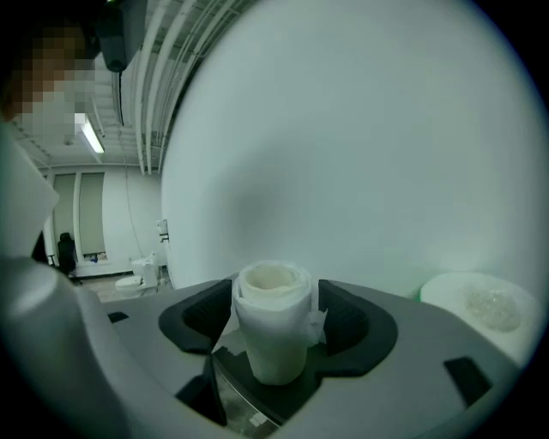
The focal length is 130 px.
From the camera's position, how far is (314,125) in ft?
0.359

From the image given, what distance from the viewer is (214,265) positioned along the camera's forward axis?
29.1cm

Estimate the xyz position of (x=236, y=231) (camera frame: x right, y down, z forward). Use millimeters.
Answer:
(-61, 25, 210)

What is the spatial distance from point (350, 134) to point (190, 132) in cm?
65.1

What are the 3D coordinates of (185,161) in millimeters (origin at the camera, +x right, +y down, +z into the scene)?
(-383, -242, 478)

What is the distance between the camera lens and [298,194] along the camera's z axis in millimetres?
128

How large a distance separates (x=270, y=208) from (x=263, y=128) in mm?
111

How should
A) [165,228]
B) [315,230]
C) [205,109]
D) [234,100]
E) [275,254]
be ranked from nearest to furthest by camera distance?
[315,230] → [275,254] → [234,100] → [205,109] → [165,228]

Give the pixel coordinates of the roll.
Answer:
(272,331)

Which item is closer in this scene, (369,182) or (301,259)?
(369,182)

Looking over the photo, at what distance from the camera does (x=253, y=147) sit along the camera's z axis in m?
0.170

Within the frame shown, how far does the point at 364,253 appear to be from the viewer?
8.9cm

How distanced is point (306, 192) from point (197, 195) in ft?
1.130

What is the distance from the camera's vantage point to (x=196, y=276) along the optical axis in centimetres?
45.3

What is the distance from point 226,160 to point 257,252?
0.569 ft

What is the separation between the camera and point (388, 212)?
0.251 ft

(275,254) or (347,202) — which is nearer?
(347,202)

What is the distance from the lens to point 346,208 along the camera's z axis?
3.87 inches
